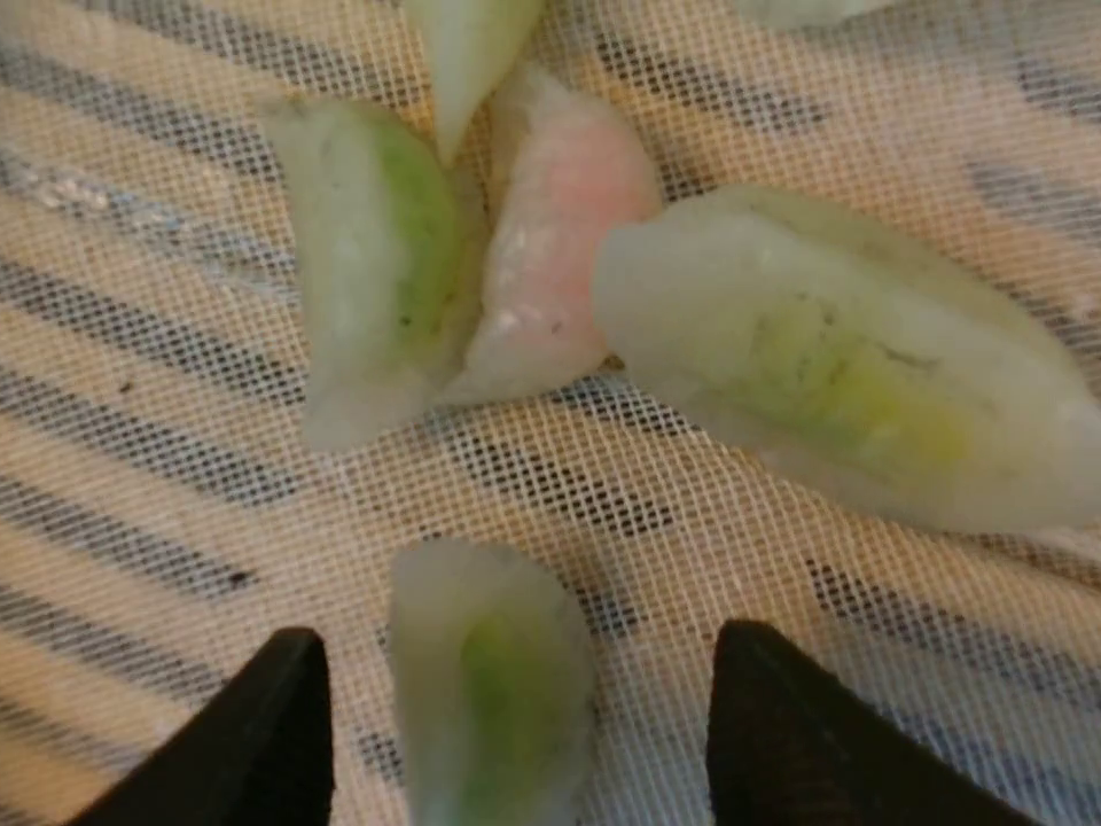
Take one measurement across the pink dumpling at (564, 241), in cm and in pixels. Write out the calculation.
Actual size ≈ 3.6 cm
Edge pixels: (540, 393), (588, 95)
Size in the image = √((588 − 540)² + (393 − 95)²) = 302 px
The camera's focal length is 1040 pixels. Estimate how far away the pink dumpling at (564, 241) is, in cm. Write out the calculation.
Distance from the camera = focal length × actual size / size in the image = 1040 × 3.6 / 302 = 12.4 cm
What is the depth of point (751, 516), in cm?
13.2
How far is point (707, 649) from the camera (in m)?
0.133
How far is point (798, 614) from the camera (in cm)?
13.2
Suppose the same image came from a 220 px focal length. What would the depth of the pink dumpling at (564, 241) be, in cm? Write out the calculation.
Distance from the camera = focal length × actual size / size in the image = 220 × 3.6 / 302 = 2.6 cm
